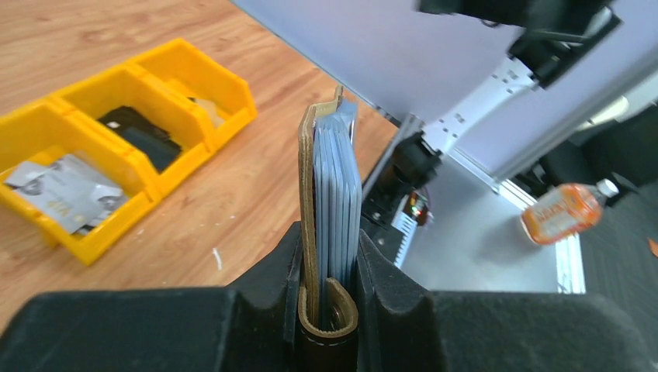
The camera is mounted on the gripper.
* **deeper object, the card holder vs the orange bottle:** The orange bottle.
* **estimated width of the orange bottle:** 10.9 cm.
